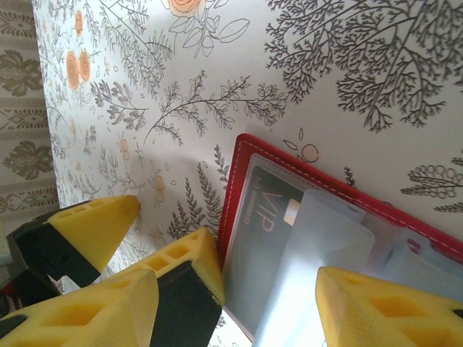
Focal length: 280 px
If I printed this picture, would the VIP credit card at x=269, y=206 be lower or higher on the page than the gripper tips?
higher

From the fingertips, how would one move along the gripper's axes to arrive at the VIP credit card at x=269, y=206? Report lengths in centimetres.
1.5 right, 0.4 up, 4.0 forward

